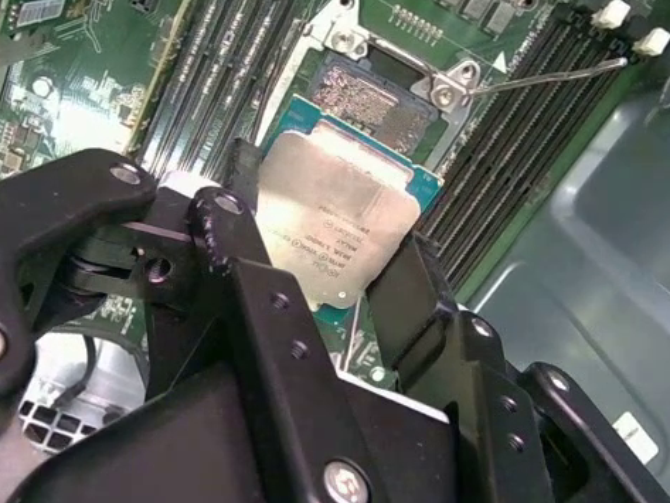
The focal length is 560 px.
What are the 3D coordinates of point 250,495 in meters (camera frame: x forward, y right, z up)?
(0.063, -0.010, -0.027)

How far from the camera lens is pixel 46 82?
214mm

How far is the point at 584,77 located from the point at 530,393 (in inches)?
6.24

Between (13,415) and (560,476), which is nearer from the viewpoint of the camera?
(13,415)

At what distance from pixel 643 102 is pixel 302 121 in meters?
0.169

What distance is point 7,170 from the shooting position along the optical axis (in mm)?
231

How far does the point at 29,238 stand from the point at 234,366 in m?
0.034

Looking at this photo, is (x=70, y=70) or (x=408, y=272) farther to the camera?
(x=70, y=70)

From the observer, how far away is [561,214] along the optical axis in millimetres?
249

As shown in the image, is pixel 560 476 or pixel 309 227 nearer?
pixel 560 476

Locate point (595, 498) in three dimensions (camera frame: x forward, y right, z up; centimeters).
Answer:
(9.9, 4.4, -4.2)

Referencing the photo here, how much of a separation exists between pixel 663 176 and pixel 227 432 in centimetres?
20.1

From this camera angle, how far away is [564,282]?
22.9 centimetres

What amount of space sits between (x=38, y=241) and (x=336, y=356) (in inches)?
8.81

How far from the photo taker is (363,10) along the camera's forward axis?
0.706 ft

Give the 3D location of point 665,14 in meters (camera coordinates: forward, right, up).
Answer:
(0.227, 0.128, 0.093)

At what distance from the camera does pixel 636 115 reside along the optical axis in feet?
0.778

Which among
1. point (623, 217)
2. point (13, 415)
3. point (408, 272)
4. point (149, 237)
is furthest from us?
point (623, 217)

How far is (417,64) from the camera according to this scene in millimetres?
223

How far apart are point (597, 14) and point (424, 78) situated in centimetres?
6.5

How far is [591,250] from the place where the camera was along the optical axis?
22.5 centimetres

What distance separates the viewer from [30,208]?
80 mm

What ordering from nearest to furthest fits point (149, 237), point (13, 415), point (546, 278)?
1. point (13, 415)
2. point (149, 237)
3. point (546, 278)
